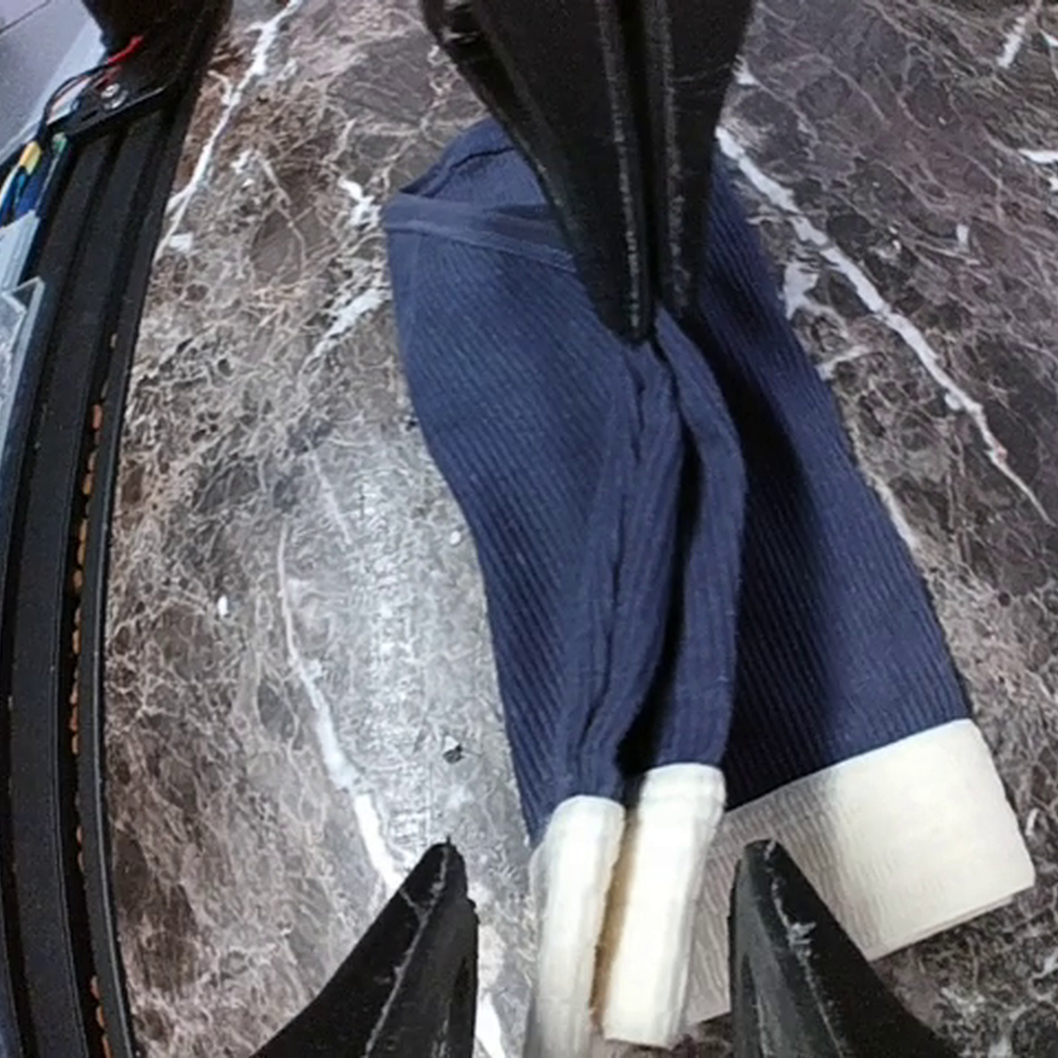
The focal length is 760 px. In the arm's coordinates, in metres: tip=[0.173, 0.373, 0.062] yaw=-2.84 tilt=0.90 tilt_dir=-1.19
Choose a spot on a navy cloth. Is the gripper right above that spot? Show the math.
Navy cloth: at (704, 589)
Going straight down, the gripper lands at: (601, 911)
Error right in the picture ~ 0.016 m
Error up in the picture ~ 0.043 m
Picture right, in the arm's axes = (cos(yaw), sin(yaw)) = (cos(-2.84), sin(-2.84)) = (-0.955, -0.297)
Picture up, in the arm's axes = (-sin(yaw), cos(yaw)) = (0.297, -0.955)
Move = error right * picture right + error up * picture up = 0.016 * (-0.955, -0.297) + 0.043 * (0.297, -0.955) = (-0.003, -0.046) m
New position = tip + move = (0.173, 0.373) + (-0.003, -0.046) = (0.170, 0.327) m
Length of the move = sqrt((-0.003)**2 + (-0.046)**2) = 0.046 m
Lined up (within 0.02 m)? 0.046 >= 0.02, so no
